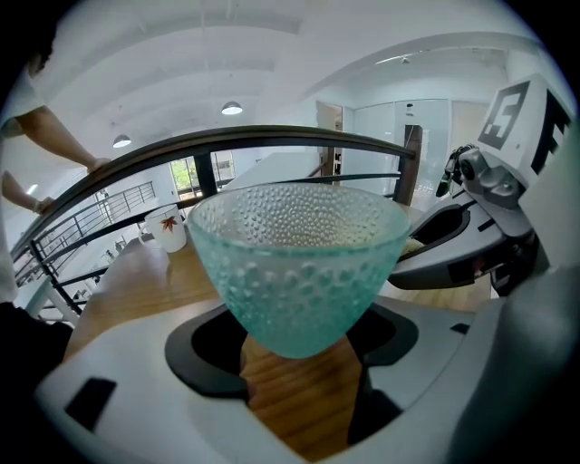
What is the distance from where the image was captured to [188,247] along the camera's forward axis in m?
0.272

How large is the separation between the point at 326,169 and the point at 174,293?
2712 millimetres

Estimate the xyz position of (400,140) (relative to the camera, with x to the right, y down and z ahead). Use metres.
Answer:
(2.712, -2.217, 2.515)

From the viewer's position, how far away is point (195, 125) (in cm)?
346.0

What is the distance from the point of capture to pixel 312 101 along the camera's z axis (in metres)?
2.621

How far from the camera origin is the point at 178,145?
0.331 meters

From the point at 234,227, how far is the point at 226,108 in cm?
415.1

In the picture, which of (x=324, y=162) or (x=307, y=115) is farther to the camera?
(x=307, y=115)

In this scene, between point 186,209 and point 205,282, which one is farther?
point 186,209

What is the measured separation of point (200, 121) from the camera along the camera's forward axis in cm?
344.3

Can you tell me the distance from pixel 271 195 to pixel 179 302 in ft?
0.668

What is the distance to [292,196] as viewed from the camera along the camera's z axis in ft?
0.399

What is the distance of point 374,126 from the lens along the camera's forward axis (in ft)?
9.410

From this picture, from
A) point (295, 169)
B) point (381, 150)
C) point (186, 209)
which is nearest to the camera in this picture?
point (186, 209)

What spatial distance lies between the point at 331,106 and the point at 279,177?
2871 millimetres

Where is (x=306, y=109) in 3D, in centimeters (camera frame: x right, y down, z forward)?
(38.5, -294.3, 272.4)

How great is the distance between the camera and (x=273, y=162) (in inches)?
76.94

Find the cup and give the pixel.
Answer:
(299, 264)
